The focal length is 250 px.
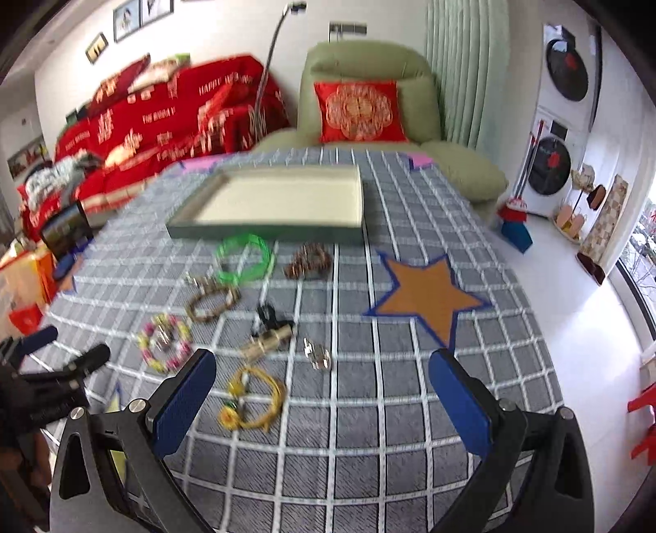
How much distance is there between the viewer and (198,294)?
0.27 meters

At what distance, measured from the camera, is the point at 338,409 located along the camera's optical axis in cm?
18.5

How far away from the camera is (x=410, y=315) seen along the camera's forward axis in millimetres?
248

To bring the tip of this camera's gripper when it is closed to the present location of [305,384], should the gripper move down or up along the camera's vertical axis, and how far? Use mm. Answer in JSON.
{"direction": "down", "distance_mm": 52}

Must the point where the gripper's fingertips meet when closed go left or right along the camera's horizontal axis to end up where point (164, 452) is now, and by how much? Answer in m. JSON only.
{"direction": "left", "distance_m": 0.050}

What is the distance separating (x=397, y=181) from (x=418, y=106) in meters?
0.96

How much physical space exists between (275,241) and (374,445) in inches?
10.36

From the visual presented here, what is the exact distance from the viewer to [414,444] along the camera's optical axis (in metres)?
0.16

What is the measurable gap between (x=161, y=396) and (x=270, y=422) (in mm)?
133

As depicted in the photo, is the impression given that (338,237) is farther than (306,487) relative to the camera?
Yes

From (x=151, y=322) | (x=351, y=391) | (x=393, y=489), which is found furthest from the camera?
(x=151, y=322)

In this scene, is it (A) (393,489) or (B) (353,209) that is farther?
(B) (353,209)

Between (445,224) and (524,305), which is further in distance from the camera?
(445,224)

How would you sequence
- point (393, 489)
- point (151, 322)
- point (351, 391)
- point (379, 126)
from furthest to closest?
point (379, 126) > point (151, 322) > point (351, 391) > point (393, 489)

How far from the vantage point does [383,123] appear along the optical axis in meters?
0.96

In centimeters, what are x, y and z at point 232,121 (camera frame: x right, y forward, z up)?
(-36.6, 84.6, 65.7)

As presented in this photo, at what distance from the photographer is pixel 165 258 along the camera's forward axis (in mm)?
319

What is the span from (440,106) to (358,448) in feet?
5.24

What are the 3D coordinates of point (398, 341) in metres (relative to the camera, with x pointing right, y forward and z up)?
(0.073, 0.227, -0.058)

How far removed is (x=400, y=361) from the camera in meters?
0.21

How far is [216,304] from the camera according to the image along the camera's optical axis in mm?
261

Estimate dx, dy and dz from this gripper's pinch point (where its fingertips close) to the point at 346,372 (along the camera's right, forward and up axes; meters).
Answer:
(0.021, 0.079, -0.044)

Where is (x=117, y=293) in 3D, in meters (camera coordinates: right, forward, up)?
(-0.289, 0.273, -0.019)

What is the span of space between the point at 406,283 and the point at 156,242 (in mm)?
380

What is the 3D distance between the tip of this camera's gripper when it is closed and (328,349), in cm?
9.8

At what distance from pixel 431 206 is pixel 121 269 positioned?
532mm

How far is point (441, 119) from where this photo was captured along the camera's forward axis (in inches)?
43.75
